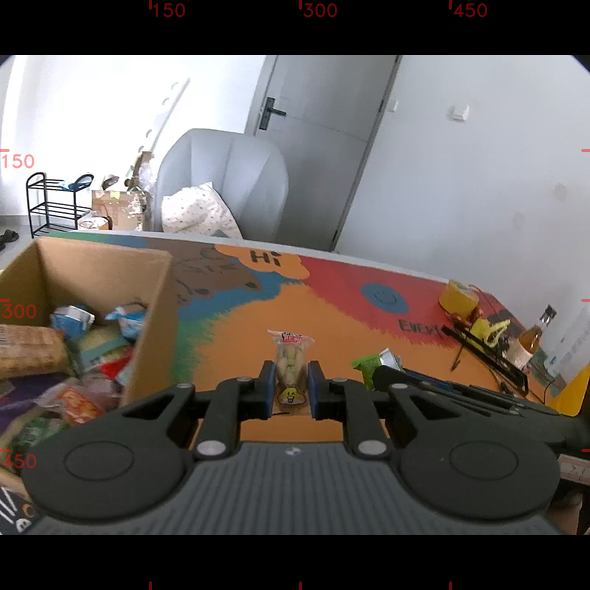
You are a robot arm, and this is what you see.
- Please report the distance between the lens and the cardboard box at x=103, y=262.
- 202 millimetres.
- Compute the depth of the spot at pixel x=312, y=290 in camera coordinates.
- 421 millimetres.
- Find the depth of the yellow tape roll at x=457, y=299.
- 475 millimetres.
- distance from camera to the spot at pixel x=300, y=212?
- 1945 millimetres.
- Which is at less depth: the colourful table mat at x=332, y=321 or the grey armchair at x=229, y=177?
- The colourful table mat.
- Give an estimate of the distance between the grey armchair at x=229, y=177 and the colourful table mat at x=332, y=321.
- 780 millimetres.
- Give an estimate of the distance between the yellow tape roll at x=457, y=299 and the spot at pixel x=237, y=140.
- 899 millimetres.
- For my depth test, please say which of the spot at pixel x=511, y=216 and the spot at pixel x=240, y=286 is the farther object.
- The spot at pixel x=511, y=216.
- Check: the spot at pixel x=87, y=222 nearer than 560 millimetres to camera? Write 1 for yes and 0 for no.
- 0
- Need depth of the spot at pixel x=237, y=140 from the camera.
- 884 millimetres.
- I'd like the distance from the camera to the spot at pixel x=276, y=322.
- 340 millimetres.
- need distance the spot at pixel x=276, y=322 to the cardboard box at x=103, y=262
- 212 millimetres.
